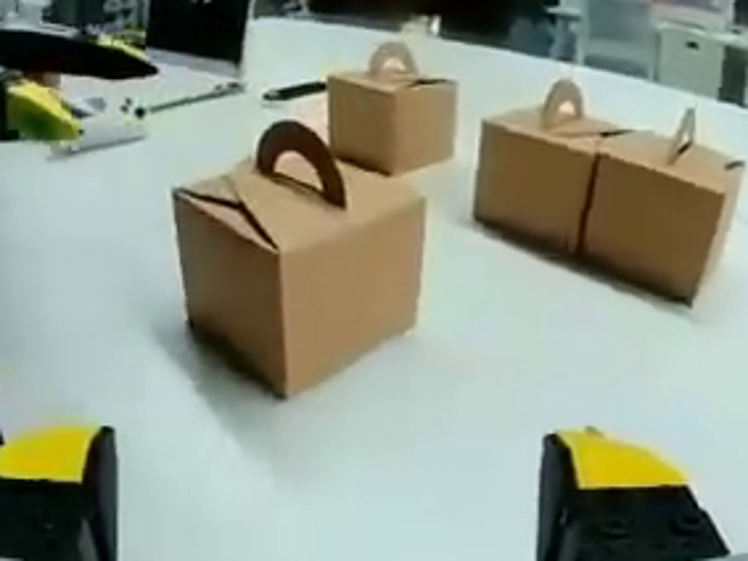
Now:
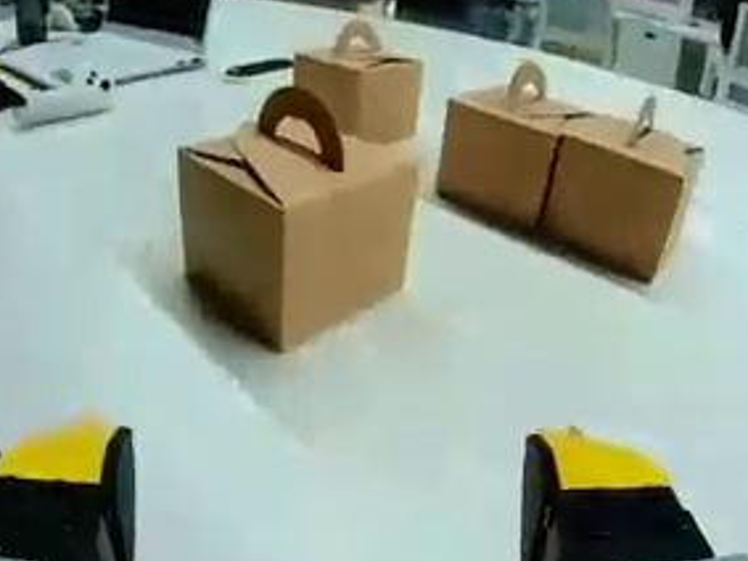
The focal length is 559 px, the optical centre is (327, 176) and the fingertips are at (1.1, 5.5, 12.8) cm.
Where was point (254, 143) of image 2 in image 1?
[252, 182]
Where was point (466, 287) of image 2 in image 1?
[495, 318]
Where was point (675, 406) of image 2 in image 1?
[710, 432]
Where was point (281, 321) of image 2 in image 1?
[285, 367]
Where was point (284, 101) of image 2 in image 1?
[281, 136]
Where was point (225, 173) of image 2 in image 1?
[220, 215]
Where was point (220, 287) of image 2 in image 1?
[223, 333]
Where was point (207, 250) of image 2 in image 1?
[207, 295]
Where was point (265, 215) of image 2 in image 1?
[260, 260]
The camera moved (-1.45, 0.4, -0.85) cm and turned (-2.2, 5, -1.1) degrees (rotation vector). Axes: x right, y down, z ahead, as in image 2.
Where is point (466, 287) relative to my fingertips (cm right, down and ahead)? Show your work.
In image 1: (495, 318)
Lens distortion: too large to triangulate
Depth ≈ 33.7 cm
Right of the camera ≈ 8.7 cm
Down from the camera ≈ 6.9 cm
Offset = (right, down, depth) - fingertips = (8.7, 6.9, 33.7) - (1.1, 5.5, 12.8) = (7.6, 1.4, 20.9) cm
Between the fingers? no
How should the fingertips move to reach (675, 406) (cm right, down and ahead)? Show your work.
In image 1: (710, 432)
Lens distortion: too large to triangulate
Depth ≈ 23.4 cm
Right of the camera ≈ 18.3 cm
Down from the camera ≈ 12.1 cm
Offset = (right, down, depth) - fingertips = (18.3, 12.1, 23.4) - (1.1, 5.5, 12.8) = (17.2, 6.6, 10.6) cm
Between the fingers? no
